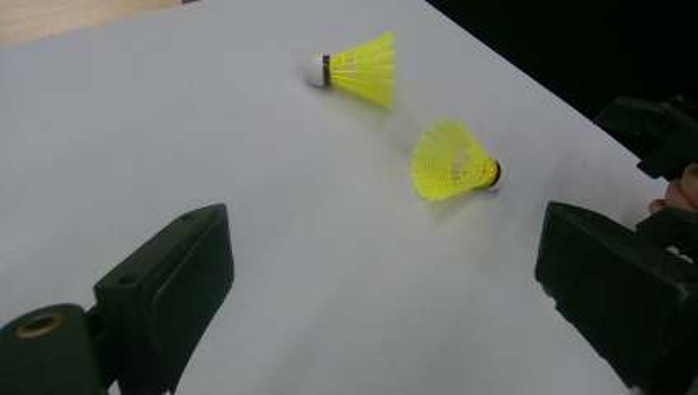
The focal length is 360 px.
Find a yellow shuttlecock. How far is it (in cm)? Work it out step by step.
Location: (358, 69)
Edge pixels: (305, 65), (392, 70)
Apparent size = sqrt((392 - 305)^2 + (70 - 65)^2) = 87 px
Actual size ≈ 7.8 cm
Distance = focal length * actual size / apparent size = 360 * 7.8 / 87 = 32.3 cm
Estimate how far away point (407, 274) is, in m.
0.256
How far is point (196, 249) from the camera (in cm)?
7.6
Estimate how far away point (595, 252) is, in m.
0.074
